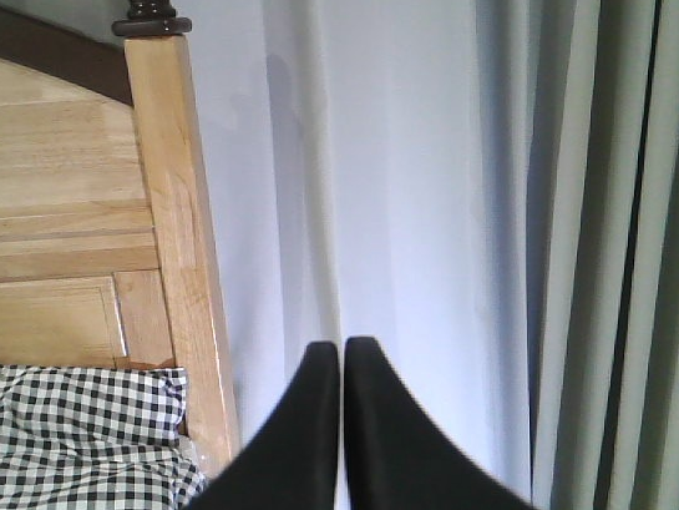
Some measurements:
Q: Who's farther from the camera here, point (517, 403) or point (84, 19)?
A: Point (517, 403)
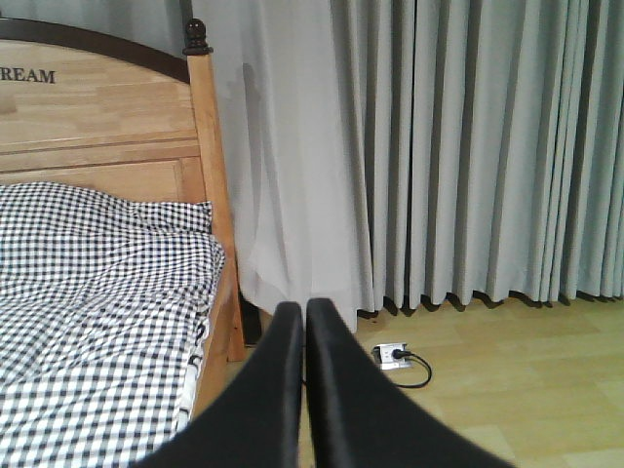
Q: Who's farther from the camera here, point (400, 206) or point (504, 429)?
A: Point (400, 206)
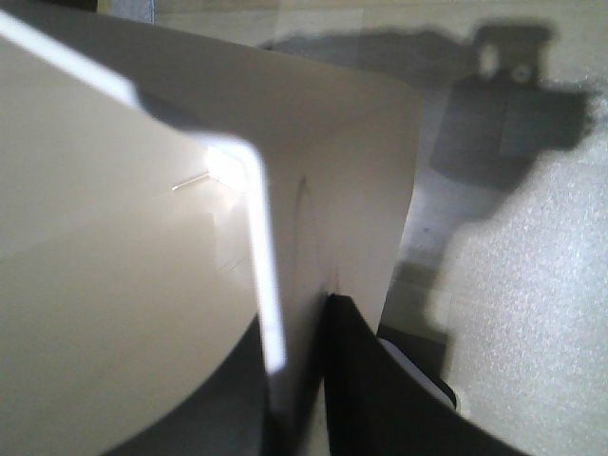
Q: Who's farther from the camera here, point (22, 378) or point (255, 82)?
A: Point (22, 378)
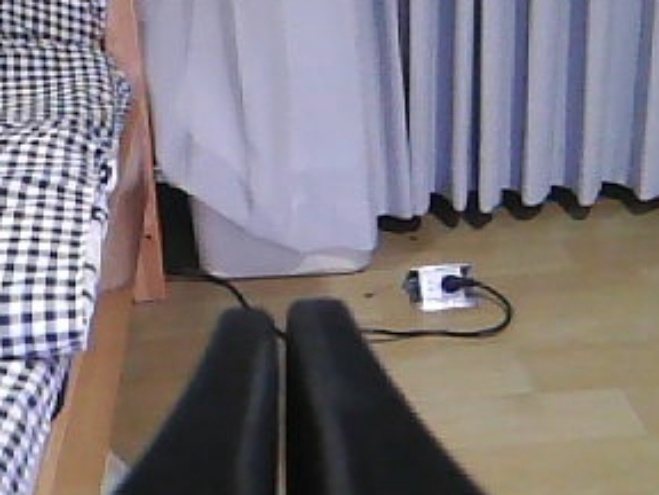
Q: Who's farther from the camera here, point (351, 328) or point (394, 53)?
A: Point (394, 53)
